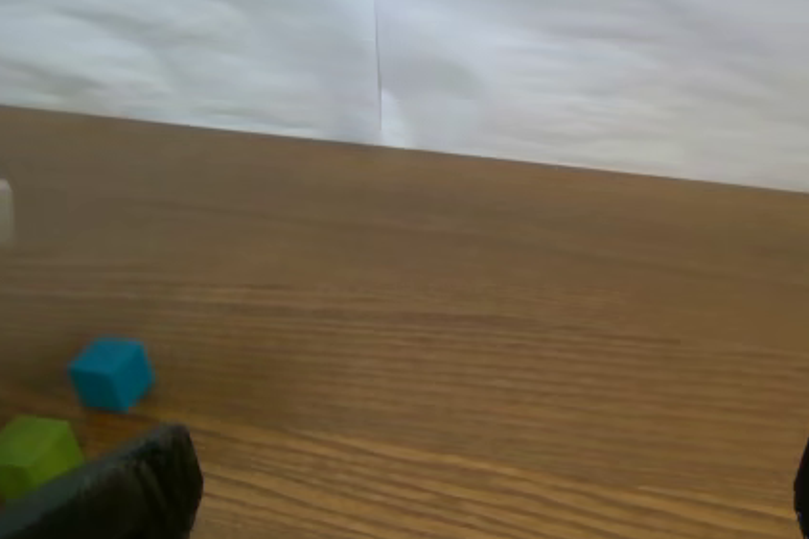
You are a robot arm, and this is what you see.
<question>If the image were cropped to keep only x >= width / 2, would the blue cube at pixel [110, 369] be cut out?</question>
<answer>yes</answer>
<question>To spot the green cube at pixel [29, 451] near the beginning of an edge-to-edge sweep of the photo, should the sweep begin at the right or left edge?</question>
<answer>left</answer>
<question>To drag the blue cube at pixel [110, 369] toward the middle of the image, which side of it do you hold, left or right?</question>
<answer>right</answer>
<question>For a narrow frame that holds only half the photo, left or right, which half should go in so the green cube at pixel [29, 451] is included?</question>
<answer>left</answer>
